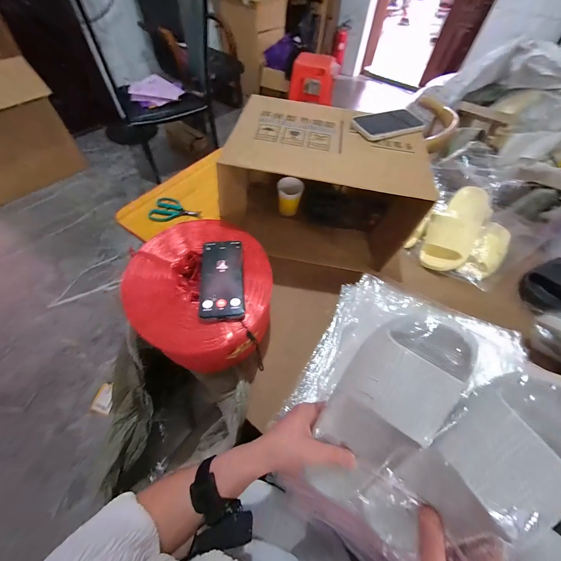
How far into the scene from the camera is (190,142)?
7.199 ft

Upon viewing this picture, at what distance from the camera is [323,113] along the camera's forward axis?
0.60m

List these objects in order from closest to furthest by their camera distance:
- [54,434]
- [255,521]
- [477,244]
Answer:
[255,521] < [477,244] < [54,434]

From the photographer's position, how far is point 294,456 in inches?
12.66

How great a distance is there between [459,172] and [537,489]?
88.1cm

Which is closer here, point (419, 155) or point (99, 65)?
point (419, 155)

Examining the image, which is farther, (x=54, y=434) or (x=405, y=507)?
(x=54, y=434)

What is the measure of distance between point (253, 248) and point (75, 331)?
128.1 cm

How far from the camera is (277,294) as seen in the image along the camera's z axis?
0.62 meters

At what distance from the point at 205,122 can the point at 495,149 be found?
2406 millimetres

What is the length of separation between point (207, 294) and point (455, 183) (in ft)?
2.92

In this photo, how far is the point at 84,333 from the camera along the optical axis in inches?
49.07

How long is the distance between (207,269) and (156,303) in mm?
103

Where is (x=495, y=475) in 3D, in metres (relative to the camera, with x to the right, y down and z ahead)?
(0.197, 0.179, 0.230)

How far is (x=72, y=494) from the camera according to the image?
0.93 m

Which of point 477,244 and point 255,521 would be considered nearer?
point 255,521

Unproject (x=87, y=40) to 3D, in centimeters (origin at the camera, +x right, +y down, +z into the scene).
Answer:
(-143.9, -179.5, 187.7)

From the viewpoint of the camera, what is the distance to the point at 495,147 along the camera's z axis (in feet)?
6.75

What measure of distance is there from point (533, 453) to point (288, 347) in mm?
451

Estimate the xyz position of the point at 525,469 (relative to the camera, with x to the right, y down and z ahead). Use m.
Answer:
(0.221, 0.170, 0.227)

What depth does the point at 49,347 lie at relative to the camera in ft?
3.95

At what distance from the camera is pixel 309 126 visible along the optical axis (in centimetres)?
54.6

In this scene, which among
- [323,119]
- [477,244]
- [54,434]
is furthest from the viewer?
[54,434]
